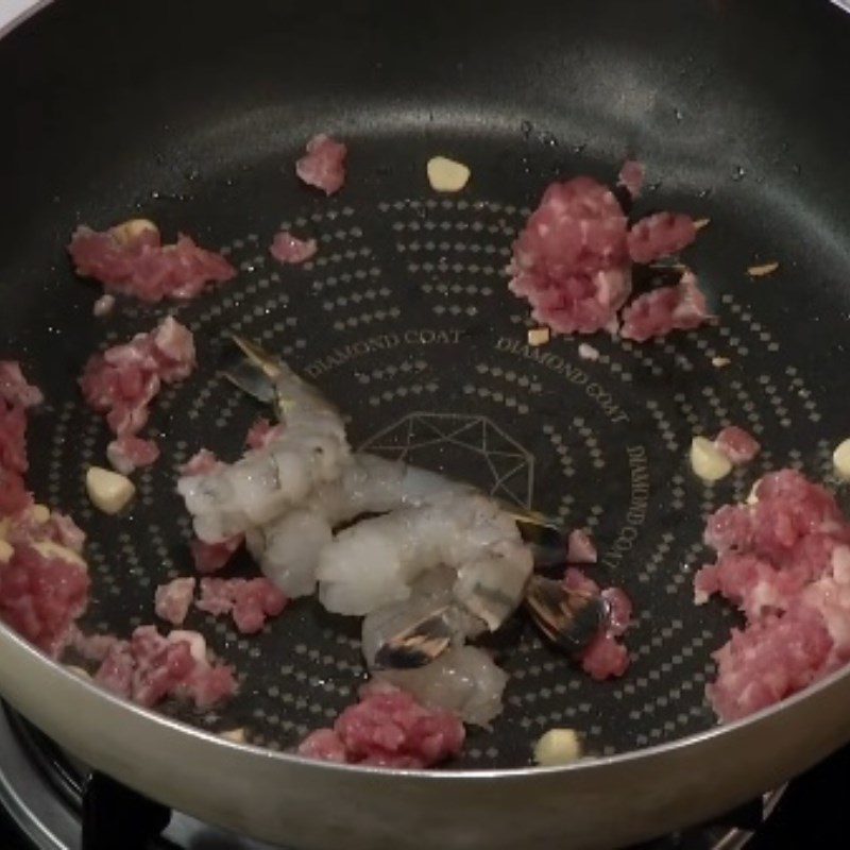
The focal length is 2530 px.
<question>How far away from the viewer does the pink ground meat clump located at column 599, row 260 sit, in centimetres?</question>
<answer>The pink ground meat clump located at column 599, row 260 appears at a camera distance of 64.0 centimetres.</answer>
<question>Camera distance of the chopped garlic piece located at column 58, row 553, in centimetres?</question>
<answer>The chopped garlic piece located at column 58, row 553 has a depth from the camera of 58.7 centimetres.</answer>
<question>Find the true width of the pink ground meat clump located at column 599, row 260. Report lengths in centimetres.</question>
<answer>Width-wise, the pink ground meat clump located at column 599, row 260 comes in at 5.0 centimetres.</answer>
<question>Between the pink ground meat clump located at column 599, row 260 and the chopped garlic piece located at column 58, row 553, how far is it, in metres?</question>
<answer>Measured point to point, the chopped garlic piece located at column 58, row 553 and the pink ground meat clump located at column 599, row 260 are 0.157 metres apart.</answer>
